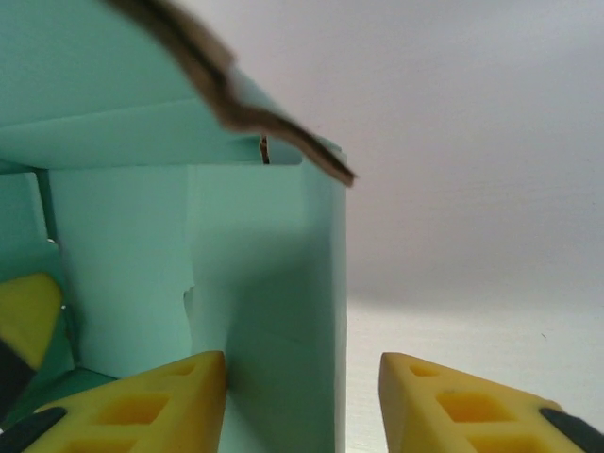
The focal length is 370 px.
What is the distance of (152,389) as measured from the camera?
2.78 inches

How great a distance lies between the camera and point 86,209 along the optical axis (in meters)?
0.18

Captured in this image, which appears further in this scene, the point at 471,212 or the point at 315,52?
the point at 315,52

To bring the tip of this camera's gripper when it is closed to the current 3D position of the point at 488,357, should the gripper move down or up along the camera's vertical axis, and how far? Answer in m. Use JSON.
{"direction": "down", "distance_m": 0.023}

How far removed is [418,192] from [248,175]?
129 mm

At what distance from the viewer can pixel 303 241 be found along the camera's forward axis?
0.08 m

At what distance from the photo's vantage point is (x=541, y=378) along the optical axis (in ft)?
0.50

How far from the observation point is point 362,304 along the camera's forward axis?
200 mm

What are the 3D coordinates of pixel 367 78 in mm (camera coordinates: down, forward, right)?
(-90, 224, 39)

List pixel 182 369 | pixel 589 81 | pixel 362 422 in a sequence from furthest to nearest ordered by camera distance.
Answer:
pixel 362 422 → pixel 589 81 → pixel 182 369

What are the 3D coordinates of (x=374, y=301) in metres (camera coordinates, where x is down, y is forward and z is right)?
(0.040, 0.197, 0.038)

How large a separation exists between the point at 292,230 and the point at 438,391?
44 millimetres

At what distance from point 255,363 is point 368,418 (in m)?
0.12

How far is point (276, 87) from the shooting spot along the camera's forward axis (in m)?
0.26

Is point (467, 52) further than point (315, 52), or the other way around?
point (315, 52)

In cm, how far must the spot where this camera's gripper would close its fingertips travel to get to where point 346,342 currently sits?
11.2

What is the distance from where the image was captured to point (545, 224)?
0.16 meters

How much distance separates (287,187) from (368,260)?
5.09 inches

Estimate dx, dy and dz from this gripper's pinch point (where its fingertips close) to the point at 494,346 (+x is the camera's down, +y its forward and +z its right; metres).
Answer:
(0.018, 0.070, 0.084)

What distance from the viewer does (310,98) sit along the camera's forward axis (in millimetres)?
245

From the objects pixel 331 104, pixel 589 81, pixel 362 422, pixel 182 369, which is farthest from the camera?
pixel 331 104

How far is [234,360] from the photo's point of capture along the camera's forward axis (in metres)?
0.09

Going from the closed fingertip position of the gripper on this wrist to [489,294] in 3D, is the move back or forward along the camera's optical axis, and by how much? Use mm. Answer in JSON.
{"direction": "forward", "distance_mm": 75}

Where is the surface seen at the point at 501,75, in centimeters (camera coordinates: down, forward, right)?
(-7.5, 18.2, 9.9)

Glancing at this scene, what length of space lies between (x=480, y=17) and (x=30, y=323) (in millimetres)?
259

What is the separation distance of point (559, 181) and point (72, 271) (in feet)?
0.77

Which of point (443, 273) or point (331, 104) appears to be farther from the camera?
point (331, 104)
